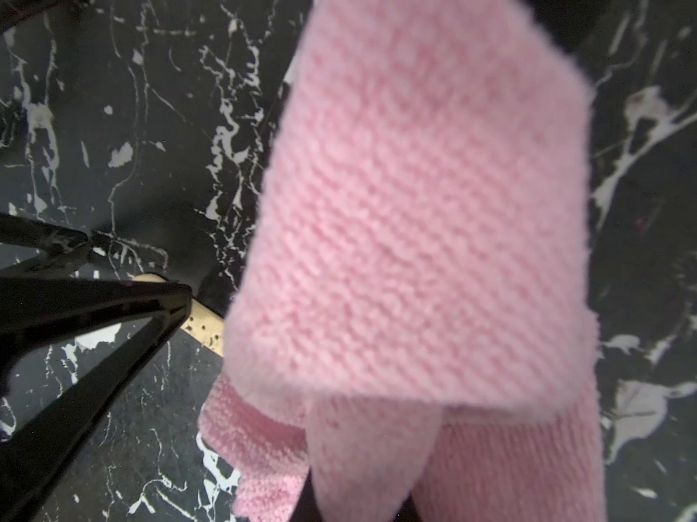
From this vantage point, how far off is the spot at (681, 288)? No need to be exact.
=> Around 78 mm.
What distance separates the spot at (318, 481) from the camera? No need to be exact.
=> Looks like 63 mm.
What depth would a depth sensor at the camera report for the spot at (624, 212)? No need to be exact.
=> 80 mm, roughly.
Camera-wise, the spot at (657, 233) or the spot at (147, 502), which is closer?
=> That would be the spot at (657, 233).
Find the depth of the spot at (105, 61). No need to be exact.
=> Looks like 125 mm.
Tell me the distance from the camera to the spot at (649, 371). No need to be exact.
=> Approximately 83 mm.
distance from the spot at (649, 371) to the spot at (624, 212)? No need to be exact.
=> 45 mm
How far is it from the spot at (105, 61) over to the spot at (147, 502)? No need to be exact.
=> Straight line: 199 mm.
